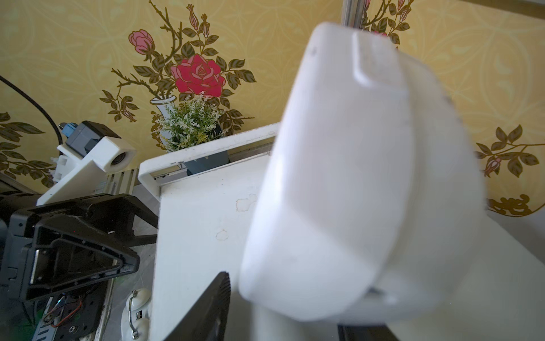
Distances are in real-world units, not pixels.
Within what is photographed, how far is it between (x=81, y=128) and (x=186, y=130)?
27.9cm

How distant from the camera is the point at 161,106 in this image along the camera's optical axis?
53.7 centimetres

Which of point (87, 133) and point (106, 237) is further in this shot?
point (87, 133)

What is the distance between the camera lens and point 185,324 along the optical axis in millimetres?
62

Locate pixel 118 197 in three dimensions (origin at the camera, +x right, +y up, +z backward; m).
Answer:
(-0.189, -0.028, -0.226)

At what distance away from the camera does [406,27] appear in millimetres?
410

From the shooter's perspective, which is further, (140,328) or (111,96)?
(111,96)

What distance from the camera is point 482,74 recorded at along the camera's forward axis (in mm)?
312

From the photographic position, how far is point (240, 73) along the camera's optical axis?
21.52 inches

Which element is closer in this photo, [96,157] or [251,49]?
[96,157]

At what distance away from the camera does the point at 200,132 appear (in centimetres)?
46.9

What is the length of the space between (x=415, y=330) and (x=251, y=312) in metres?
0.076

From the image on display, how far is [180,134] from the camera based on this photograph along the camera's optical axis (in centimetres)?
47.7

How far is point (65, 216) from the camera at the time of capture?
16.6 centimetres

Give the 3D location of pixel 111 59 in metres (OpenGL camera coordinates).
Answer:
(-0.383, 0.239, -0.439)

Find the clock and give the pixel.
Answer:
(339, 191)

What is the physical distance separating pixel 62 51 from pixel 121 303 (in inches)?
20.00

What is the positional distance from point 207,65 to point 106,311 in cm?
56.1
